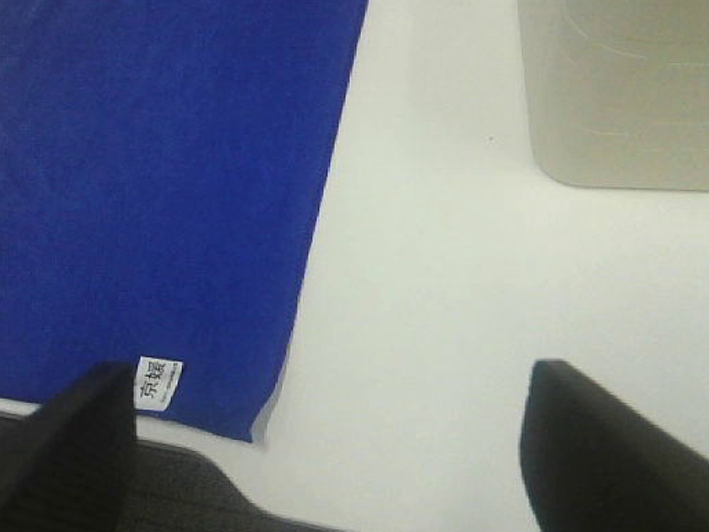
[request] Pick the farther one: the spot at (92,414) or the spot at (470,209).
[reply] The spot at (470,209)
[request] Which is more close to camera, the spot at (81,65) or the spot at (371,296)?
[reply] The spot at (371,296)
[request] The spot at (179,160) is how far from the camera?
[reply] Around 479 mm
[request] What distance separates the spot at (205,260) from the camera?
[reply] Around 442 mm
[request] Tell me how far into the scene the spot at (644,283) sits, measured from the camera.
[reply] Around 434 mm
[request] Taking depth into account, what's the distance between the spot at (179,160) and the spot at (81,65)?
[reply] Around 126 mm
